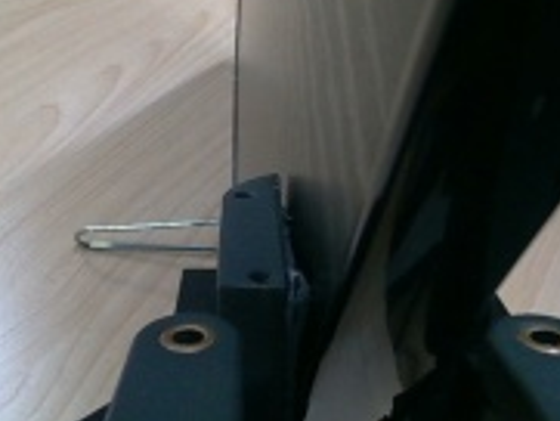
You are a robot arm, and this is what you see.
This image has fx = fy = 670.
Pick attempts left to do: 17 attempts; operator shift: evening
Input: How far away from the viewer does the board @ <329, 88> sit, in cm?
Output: 8.7 centimetres
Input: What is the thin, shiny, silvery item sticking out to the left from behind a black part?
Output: A bent metal wire loop
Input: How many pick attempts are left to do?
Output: There are 17 attempts left to do.
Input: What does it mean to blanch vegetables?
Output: It means boiling them briefly and then cooling them quickly in ice water.
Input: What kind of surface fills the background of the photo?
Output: A light wood-grain surface
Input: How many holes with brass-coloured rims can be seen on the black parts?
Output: There are two holes with brass-coloured rims.
